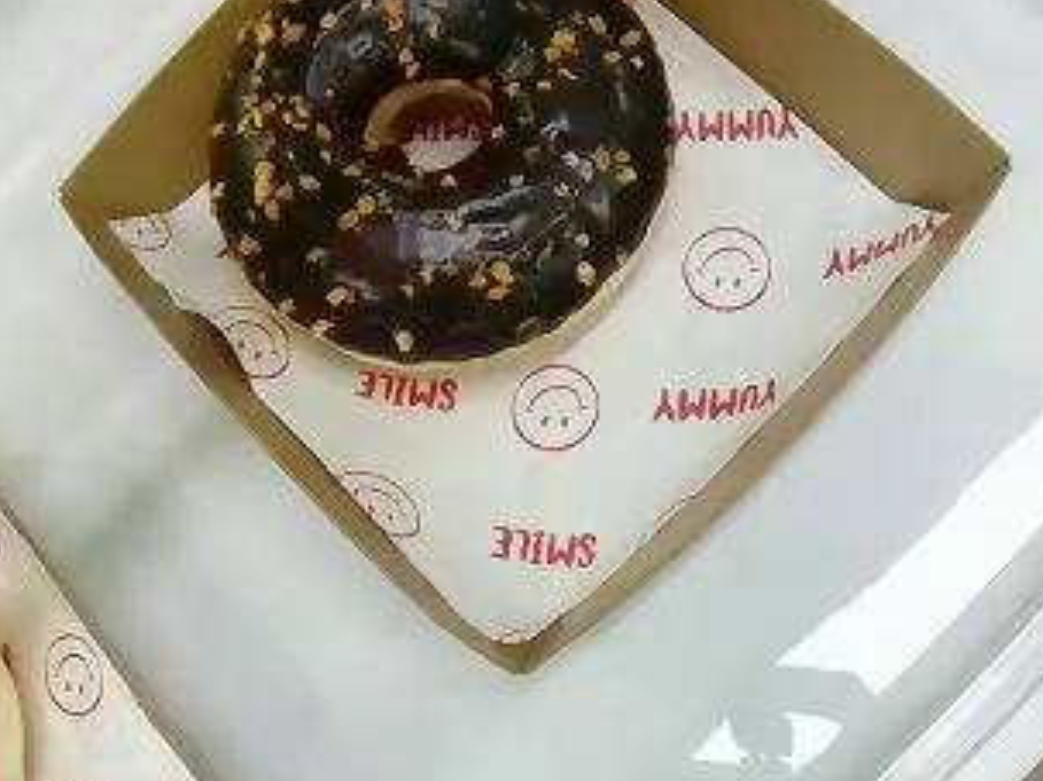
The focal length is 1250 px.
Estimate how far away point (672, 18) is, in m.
0.25
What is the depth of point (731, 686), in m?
0.23
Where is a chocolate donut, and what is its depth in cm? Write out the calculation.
Position in the image: (407, 263)
Endpoints: (211, 142), (669, 142)
Span in the image = 669 − 211 = 458 px
Physical span ≈ 8.9 cm
Distance from the camera = focal length × physical span ÷ span in the image = 1250 × 8.9 ÷ 458 = 24.3 cm
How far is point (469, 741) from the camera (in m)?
0.24
